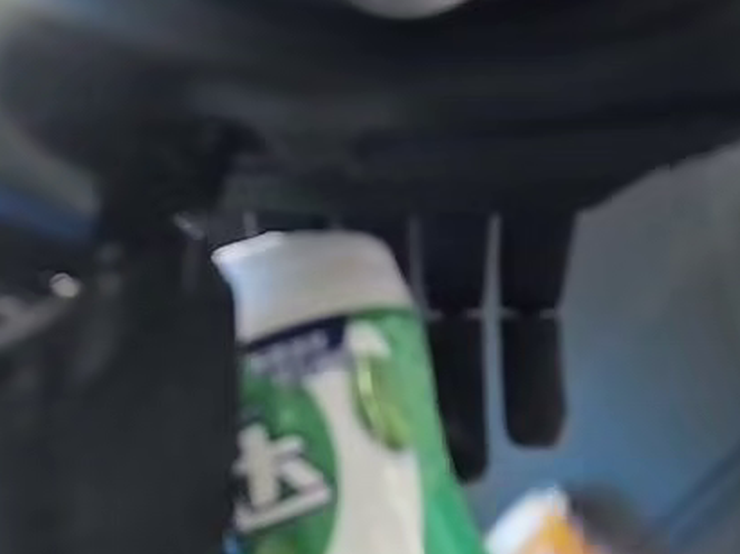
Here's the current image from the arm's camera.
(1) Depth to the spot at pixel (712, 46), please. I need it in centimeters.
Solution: I'd say 4.9 cm.
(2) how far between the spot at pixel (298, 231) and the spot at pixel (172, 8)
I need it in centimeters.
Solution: It's about 5.2 cm.
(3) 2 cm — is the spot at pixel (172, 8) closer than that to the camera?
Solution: No
